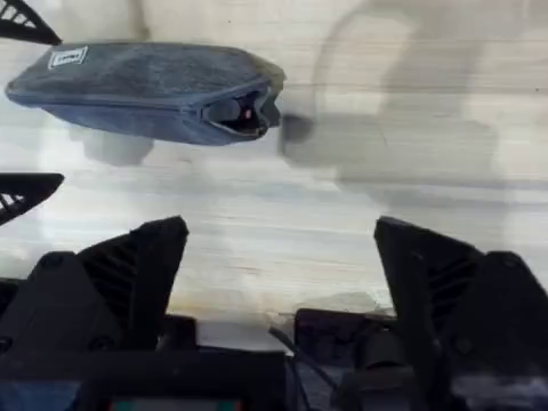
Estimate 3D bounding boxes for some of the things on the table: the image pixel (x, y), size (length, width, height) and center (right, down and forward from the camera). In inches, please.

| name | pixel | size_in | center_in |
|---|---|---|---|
| gray pencil case | [191, 94] | [8.6, 3.0, 3.8] | [-4.3, -4.1, 14.7] |

